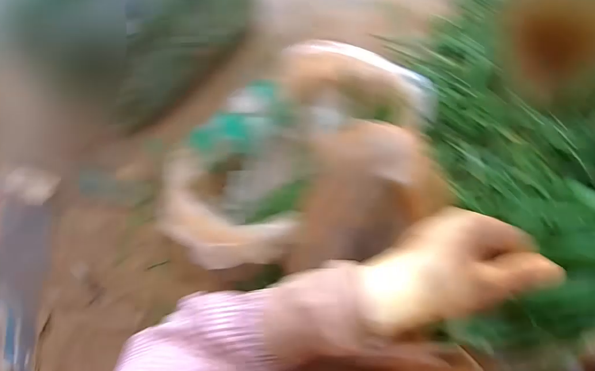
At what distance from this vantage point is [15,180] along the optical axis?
97.5 centimetres

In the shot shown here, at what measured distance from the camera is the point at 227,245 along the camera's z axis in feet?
2.088

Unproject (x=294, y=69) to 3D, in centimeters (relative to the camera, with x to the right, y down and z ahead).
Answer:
(-0.6, -28.6, 83.5)

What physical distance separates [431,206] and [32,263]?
1.129 metres

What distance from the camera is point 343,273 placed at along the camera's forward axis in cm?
26.2

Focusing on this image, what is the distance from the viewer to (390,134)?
0.353 metres

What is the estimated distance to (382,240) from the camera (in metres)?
0.337

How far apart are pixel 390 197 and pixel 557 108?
60.0 centimetres

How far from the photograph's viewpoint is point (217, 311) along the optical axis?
0.941 ft

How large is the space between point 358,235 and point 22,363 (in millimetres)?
1221

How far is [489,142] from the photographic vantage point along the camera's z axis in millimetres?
673

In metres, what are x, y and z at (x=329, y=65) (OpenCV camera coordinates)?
(0.076, -0.286, 0.804)

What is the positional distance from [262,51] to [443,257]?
808mm

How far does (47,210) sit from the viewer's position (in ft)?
2.989

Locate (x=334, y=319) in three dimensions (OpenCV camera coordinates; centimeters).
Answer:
(2.7, 9.8, 24.3)

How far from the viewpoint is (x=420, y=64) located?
30.99 inches

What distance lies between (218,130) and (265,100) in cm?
13.8
